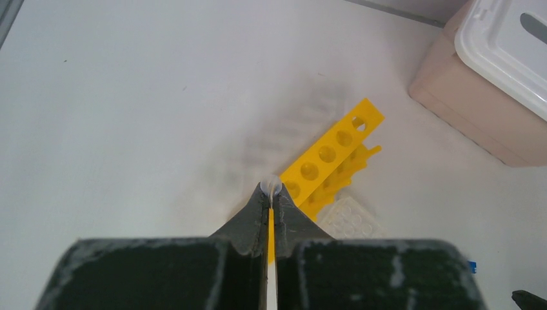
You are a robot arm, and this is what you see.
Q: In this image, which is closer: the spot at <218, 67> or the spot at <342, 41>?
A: the spot at <218, 67>
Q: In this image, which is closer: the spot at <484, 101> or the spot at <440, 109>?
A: the spot at <484, 101>
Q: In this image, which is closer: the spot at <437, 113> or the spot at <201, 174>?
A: the spot at <201, 174>
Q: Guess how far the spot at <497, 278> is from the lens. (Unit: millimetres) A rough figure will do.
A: 434 millimetres
